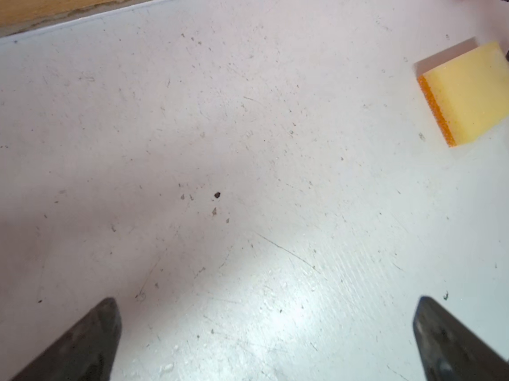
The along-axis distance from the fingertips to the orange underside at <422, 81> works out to 213 mm.
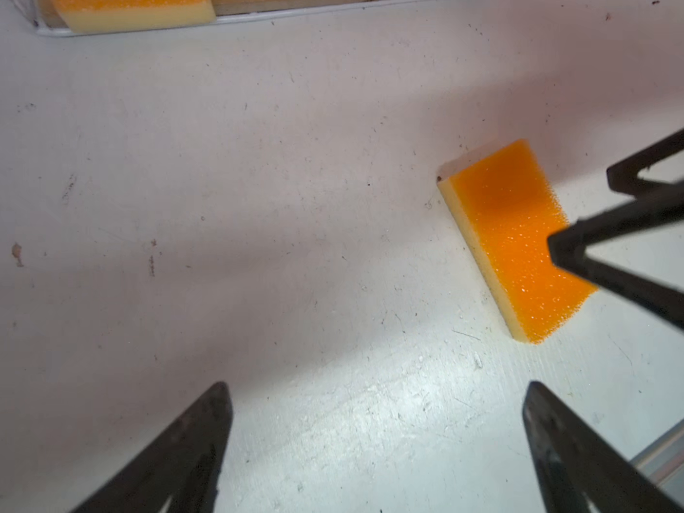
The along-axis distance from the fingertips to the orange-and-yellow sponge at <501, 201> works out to 136 mm.
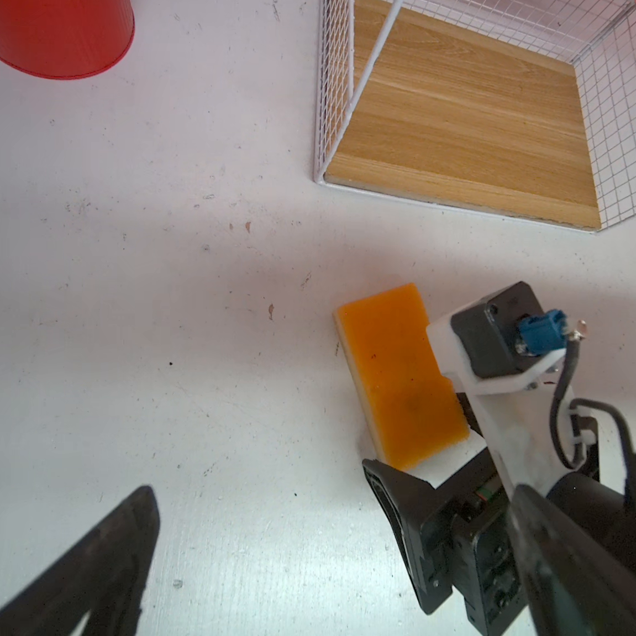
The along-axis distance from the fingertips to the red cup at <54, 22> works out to 220 mm.
